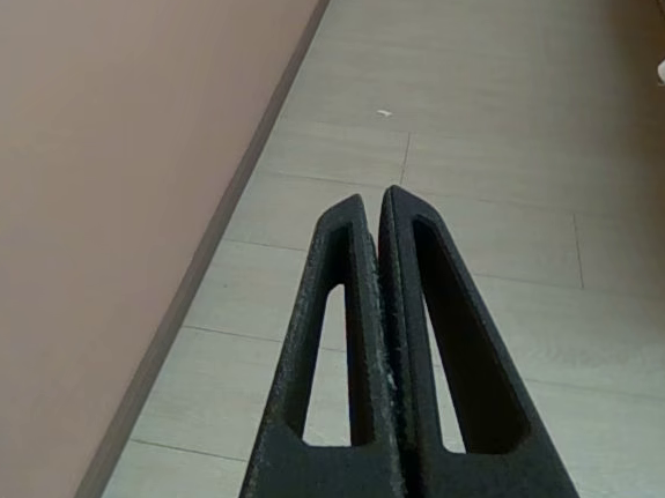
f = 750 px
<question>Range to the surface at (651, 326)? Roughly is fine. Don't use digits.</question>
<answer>one hundred nine centimetres</answer>
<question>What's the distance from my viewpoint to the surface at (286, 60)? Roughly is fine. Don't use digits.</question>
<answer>one hundred fifty-five centimetres</answer>
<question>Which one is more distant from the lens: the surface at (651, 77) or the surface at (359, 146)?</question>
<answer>the surface at (651, 77)</answer>
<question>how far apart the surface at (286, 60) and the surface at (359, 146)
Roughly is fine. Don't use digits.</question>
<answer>twenty-six centimetres</answer>
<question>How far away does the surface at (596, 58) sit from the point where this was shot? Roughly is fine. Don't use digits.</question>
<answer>one hundred seventy-nine centimetres</answer>
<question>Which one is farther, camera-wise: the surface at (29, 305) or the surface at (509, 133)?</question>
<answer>the surface at (509, 133)</answer>
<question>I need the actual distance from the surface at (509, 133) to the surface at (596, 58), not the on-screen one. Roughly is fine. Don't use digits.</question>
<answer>forty-five centimetres</answer>
